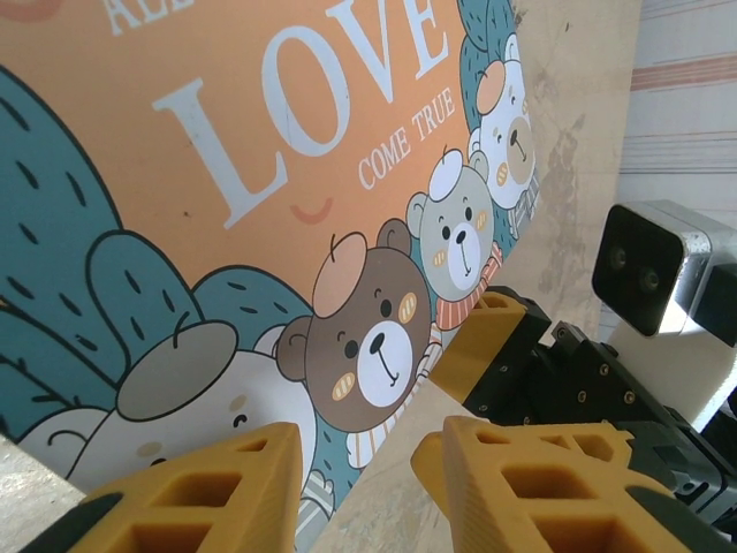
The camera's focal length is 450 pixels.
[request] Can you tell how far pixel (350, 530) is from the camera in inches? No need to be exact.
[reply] roughly 10 inches
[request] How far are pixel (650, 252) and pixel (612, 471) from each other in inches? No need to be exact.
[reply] roughly 5 inches
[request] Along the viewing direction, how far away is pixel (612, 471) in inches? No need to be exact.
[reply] roughly 3 inches
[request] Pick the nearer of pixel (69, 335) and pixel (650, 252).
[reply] pixel (69, 335)
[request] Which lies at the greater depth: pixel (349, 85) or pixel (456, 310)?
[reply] pixel (456, 310)
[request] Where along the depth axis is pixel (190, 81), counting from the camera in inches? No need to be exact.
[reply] roughly 3 inches
